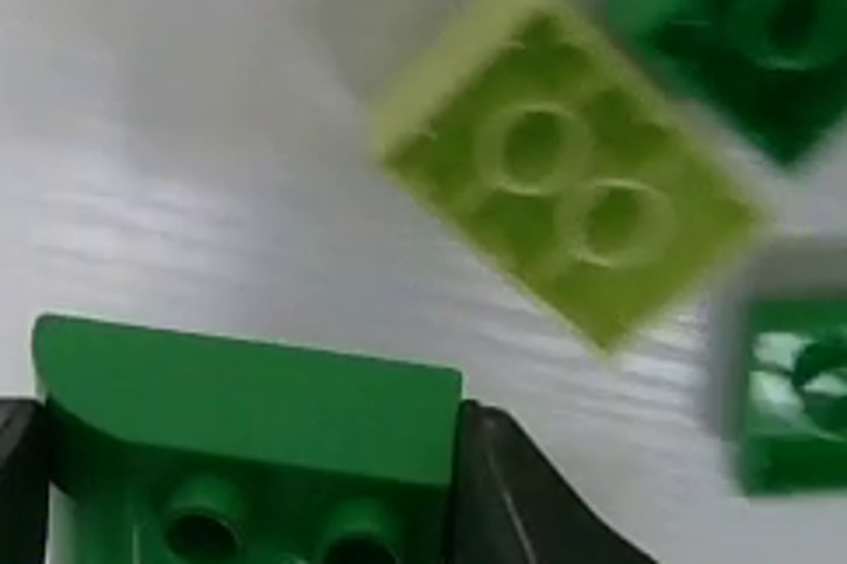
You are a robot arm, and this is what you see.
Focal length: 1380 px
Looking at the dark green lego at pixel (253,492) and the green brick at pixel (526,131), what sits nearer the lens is the dark green lego.
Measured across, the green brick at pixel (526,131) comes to 3.2 centimeters.
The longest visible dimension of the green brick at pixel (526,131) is 4.8 centimeters.
